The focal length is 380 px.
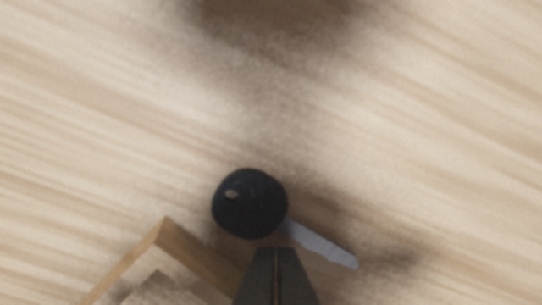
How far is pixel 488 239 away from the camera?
12.1 cm

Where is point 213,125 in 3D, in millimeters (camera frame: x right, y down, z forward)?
(-16, -7, 104)

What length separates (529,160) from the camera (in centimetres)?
11.2

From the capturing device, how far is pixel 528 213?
0.118 metres

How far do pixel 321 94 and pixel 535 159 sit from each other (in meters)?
0.067

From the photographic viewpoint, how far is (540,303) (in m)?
0.132

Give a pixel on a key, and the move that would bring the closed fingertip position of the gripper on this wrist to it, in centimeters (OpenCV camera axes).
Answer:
[268, 214], offset (-0.2, -1.3, -0.7)

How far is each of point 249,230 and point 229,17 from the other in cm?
5.9

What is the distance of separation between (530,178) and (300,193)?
6.9cm

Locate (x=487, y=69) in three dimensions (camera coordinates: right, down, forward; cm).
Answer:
(5.8, -2.2, 10.1)

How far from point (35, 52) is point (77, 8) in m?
0.016

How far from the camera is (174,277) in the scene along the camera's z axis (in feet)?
0.339

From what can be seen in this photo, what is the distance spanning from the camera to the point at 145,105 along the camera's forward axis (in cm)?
10.1

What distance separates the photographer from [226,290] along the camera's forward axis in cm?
10.8

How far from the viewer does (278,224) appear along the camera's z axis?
4.42 inches
